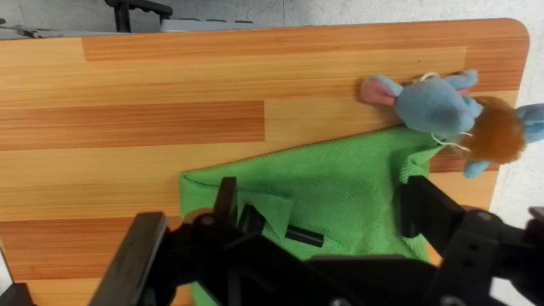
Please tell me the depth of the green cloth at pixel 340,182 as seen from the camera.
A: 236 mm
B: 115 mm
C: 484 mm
A
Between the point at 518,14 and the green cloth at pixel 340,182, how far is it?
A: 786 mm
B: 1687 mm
A
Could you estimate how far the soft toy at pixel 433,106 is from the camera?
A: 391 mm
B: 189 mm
B
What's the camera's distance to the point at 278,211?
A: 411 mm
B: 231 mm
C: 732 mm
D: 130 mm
B
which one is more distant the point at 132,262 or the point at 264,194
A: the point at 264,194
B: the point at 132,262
A
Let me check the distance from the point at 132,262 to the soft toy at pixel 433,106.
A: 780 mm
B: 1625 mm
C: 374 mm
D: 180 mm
D
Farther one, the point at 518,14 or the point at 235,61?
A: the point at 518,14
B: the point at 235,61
A
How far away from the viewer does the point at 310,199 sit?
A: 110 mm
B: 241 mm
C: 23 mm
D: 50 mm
B
